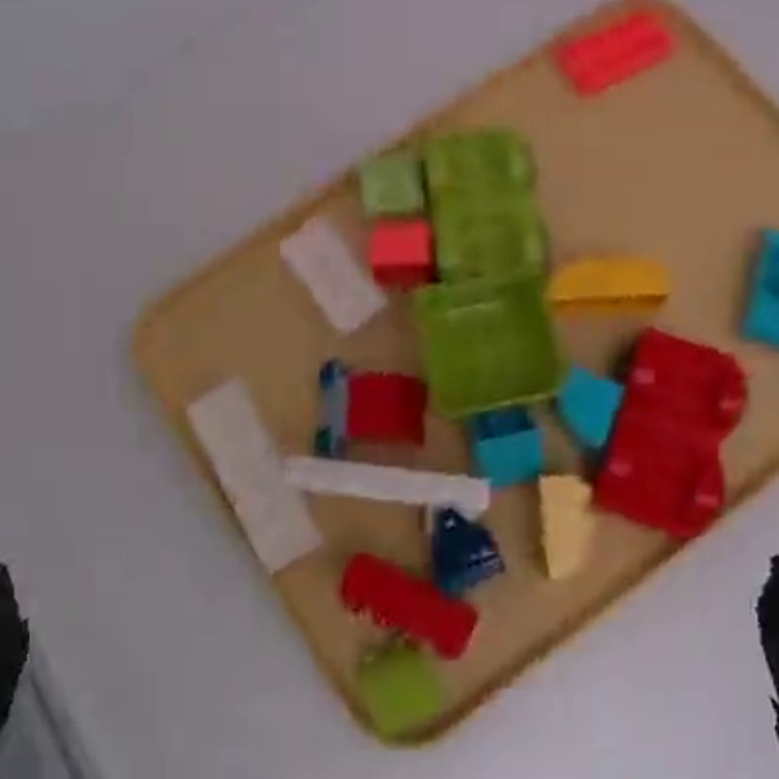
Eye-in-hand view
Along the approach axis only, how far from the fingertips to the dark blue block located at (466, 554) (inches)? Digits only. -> 8.0
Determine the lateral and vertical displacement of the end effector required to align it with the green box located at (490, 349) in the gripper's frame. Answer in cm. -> right by 4.9; down by 10.7
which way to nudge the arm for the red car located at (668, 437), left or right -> right
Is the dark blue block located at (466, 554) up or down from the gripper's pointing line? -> down
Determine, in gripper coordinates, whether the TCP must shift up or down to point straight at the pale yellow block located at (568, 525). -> down
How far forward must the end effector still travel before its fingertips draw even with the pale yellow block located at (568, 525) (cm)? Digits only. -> 21.3
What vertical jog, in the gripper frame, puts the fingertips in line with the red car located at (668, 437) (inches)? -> down by 5.6
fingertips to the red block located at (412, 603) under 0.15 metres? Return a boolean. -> false
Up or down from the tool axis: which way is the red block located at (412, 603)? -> down
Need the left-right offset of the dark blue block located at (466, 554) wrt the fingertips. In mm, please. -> right by 35
